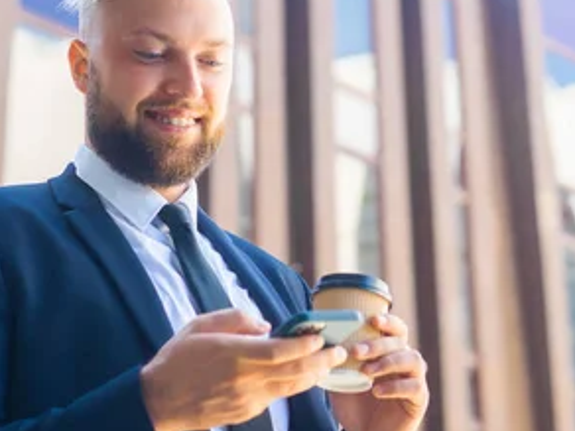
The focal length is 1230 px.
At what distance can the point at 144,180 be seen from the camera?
5.50ft

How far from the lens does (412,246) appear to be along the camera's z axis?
939 centimetres

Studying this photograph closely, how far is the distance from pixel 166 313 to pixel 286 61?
25.0 ft

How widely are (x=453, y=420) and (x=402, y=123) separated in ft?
7.52

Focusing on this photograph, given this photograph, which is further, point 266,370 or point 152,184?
point 152,184

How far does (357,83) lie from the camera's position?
9.32 m

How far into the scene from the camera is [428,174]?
955cm

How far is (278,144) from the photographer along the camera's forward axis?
8.34 metres

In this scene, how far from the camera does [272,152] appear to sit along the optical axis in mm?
8291

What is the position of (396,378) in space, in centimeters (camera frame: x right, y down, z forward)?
(14, 21, 156)

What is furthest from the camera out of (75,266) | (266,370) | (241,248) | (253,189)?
(253,189)

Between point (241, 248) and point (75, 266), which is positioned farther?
point (241, 248)

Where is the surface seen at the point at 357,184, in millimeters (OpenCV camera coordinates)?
(514, -232, 9054)

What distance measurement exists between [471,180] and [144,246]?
27.9 ft

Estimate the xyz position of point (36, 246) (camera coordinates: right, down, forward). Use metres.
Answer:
(-0.31, 0.04, 1.53)

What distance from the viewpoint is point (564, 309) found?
33.4ft

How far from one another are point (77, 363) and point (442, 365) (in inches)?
307

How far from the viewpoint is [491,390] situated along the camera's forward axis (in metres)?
9.42

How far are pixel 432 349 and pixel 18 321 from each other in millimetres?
7855

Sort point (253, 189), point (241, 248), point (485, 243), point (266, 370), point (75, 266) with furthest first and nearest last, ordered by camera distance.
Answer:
point (485, 243) → point (253, 189) → point (241, 248) → point (75, 266) → point (266, 370)

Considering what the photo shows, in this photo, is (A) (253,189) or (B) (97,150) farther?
(A) (253,189)

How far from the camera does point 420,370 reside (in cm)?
157

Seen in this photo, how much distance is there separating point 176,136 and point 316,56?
7.31 metres
